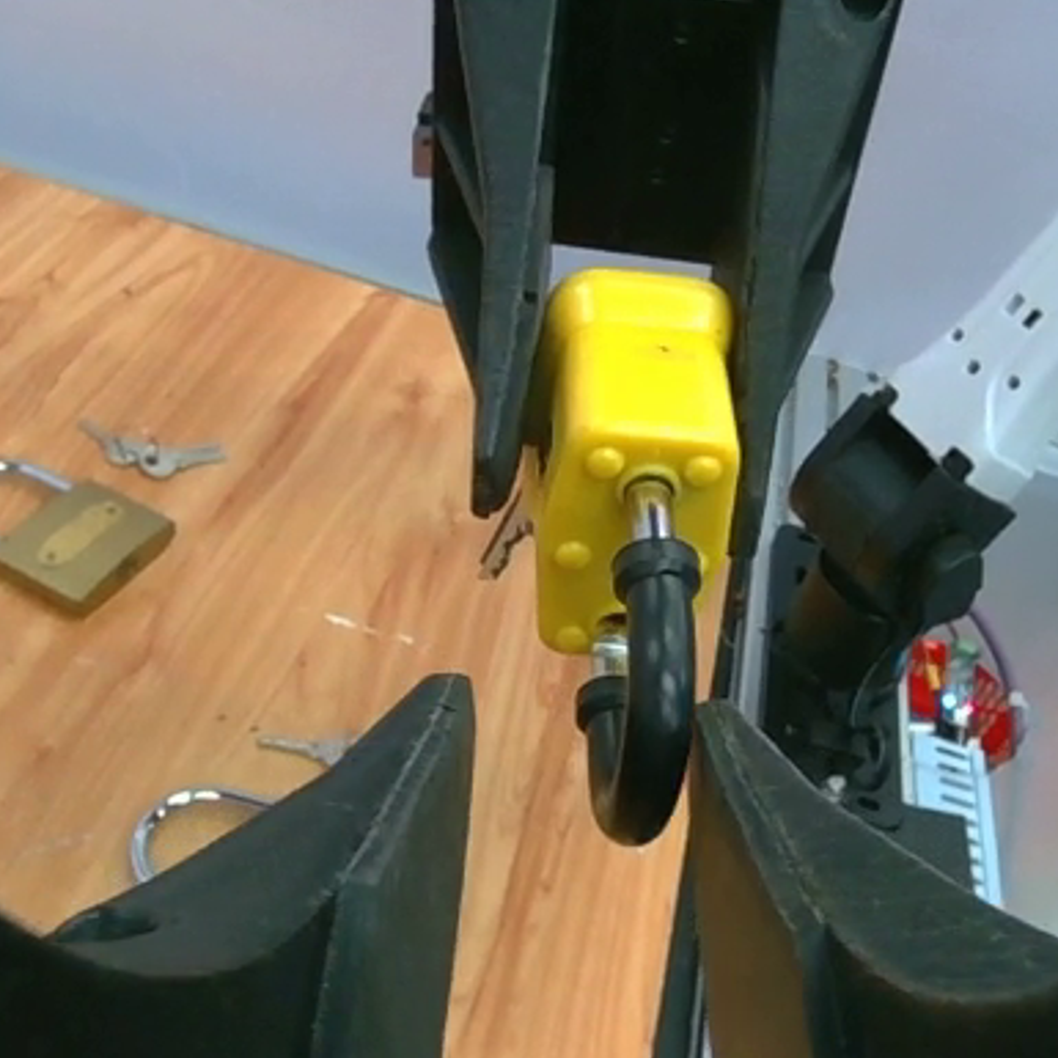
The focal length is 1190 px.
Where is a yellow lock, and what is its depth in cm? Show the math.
Pixel: (636, 325)
Endpoints: (544, 459), (736, 466)
Apparent size = sqrt((736 - 544)**2 + (466 - 459)**2) = 192 px
Real size ~ 2.4 cm
Distance from the camera = focal length * real size / apparent size = 1190 * 2.4 / 192 = 14.9 cm
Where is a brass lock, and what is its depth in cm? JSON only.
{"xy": [94, 537], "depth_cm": 53.5}
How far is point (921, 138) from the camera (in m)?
0.738
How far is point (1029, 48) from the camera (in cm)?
69.0
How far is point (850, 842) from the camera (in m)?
0.094
